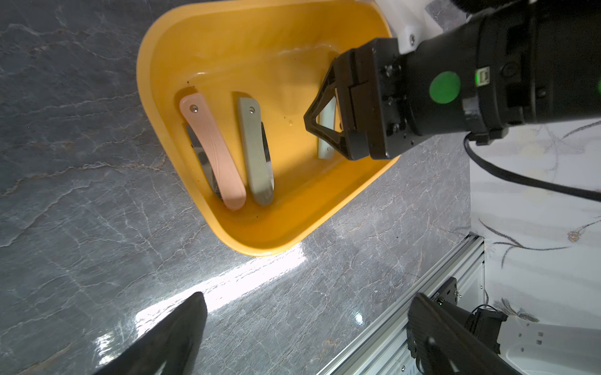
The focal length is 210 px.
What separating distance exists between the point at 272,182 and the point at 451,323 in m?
0.176

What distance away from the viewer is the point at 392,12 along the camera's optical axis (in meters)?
0.130

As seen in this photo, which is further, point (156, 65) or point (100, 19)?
point (100, 19)

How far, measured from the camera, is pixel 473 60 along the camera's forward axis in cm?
10.2

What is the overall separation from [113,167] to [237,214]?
0.322 feet

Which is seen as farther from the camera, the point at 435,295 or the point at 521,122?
the point at 435,295

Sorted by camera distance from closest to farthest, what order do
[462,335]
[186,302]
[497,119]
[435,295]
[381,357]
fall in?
[462,335]
[186,302]
[497,119]
[381,357]
[435,295]

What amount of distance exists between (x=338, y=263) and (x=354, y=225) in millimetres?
56

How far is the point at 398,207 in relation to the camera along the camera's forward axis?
375mm

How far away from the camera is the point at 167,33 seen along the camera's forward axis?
0.117 m

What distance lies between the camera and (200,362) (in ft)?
0.649

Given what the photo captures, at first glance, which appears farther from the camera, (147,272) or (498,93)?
(147,272)

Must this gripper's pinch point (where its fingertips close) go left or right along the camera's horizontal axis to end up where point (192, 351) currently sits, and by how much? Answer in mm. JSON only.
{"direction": "left", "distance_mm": 47}

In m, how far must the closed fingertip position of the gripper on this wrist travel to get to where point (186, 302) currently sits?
0.050

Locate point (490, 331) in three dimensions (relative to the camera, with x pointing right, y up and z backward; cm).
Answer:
(30.4, -22.3, -34.3)

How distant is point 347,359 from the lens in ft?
1.027

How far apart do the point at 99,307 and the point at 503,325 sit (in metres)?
0.514

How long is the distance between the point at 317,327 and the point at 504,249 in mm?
612

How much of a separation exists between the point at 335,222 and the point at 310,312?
11.2 cm

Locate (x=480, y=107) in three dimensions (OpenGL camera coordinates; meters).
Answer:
(0.091, 0.038, -0.108)

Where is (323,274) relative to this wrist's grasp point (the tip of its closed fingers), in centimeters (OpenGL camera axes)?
(2.5, -6.0, -18.6)

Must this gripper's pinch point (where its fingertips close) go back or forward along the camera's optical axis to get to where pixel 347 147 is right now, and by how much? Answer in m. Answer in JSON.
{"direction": "forward", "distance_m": 0.057}

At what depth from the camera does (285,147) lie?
234 millimetres

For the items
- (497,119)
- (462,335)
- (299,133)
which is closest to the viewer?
(462,335)

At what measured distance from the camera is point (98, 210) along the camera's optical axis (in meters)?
0.153

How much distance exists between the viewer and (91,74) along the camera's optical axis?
147 millimetres

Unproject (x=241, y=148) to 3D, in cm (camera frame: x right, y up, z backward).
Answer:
(-6.1, 3.4, -20.6)
